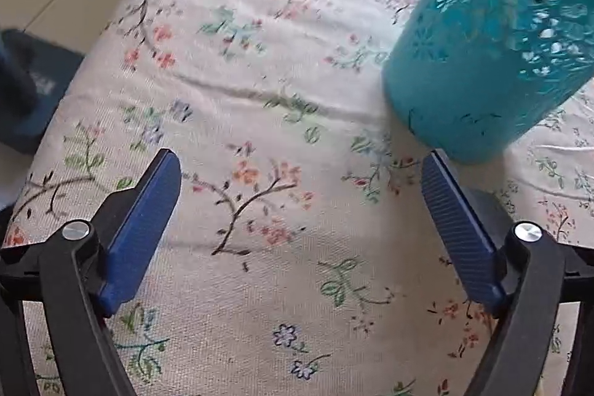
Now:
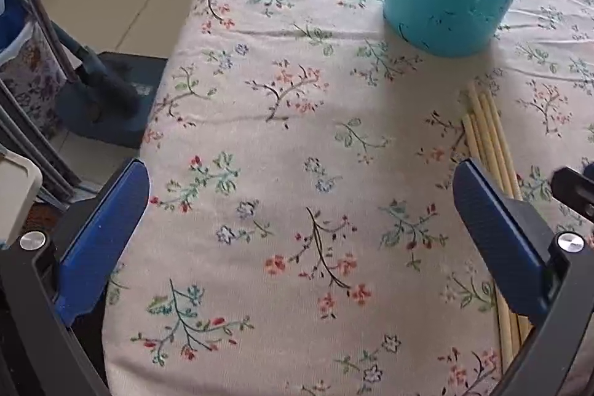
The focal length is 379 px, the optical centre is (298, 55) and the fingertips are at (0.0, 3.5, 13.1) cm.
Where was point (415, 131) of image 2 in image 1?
[427, 278]
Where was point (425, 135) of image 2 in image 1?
[439, 283]
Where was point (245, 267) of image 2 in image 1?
out of view
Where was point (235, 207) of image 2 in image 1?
out of view
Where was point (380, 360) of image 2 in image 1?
out of view
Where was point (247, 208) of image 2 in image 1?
out of view
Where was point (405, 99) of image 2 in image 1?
[415, 227]
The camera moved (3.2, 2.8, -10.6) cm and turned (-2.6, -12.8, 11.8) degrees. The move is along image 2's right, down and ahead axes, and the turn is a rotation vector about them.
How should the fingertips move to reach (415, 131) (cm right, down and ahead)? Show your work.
In image 1: (427, 278)
Lens distortion: too large to triangulate
Depth ≈ 23.6 cm
Right of the camera ≈ 7.6 cm
Down from the camera ≈ 5.0 cm
Offset = (right, down, depth) − fingertips = (7.6, 5.0, 23.6) − (0.0, 3.5, 13.1) = (7.6, 1.5, 10.5) cm
If I closed now, would that point be between the fingertips? no
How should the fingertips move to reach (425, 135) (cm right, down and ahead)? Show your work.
In image 1: (439, 283)
Lens distortion: too large to triangulate
Depth ≈ 23.4 cm
Right of the camera ≈ 8.3 cm
Down from the camera ≈ 5.3 cm
Offset = (right, down, depth) − fingertips = (8.3, 5.3, 23.4) − (0.0, 3.5, 13.1) = (8.3, 1.8, 10.3) cm
If I closed now, would that point be between the fingertips? no
